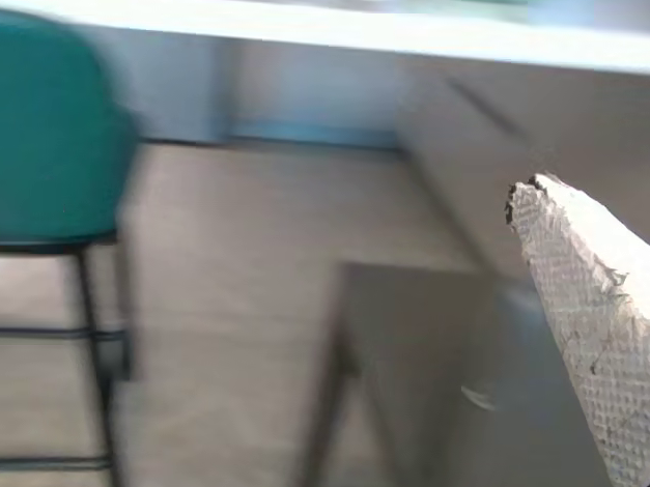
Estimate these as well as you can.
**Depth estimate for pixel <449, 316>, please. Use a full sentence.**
The distance between the lens and pixel <449, 316> is 0.76 meters.

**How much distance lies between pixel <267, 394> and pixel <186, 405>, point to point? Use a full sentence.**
In the real scene, pixel <267, 394> and pixel <186, 405> are separated by 0.18 meters, point to point.

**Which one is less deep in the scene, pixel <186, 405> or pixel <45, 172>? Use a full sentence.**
Of the two, pixel <186, 405> and pixel <45, 172>, the one nearest the camera is pixel <45, 172>.

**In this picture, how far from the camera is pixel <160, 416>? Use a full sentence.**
Along the camera's viewing axis, pixel <160, 416> is 1.30 meters out.

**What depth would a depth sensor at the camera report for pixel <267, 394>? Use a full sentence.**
From where the picture was taken, pixel <267, 394> is about 1.42 meters away.

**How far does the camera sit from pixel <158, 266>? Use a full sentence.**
Along the camera's viewing axis, pixel <158, 266> is 1.76 meters out.

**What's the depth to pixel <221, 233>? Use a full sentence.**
Seen from the camera, pixel <221, 233> lies at a depth of 1.97 meters.

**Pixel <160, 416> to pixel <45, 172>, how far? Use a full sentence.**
Measured in 3D, the distance from pixel <160, 416> to pixel <45, 172> is 0.72 meters.

